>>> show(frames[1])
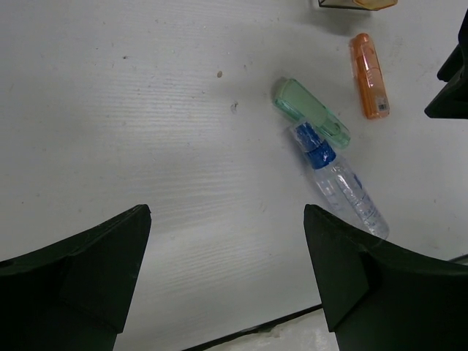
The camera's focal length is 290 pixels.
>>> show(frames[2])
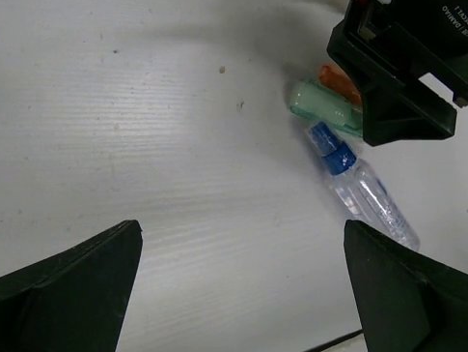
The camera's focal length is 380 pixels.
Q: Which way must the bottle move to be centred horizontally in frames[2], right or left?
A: left
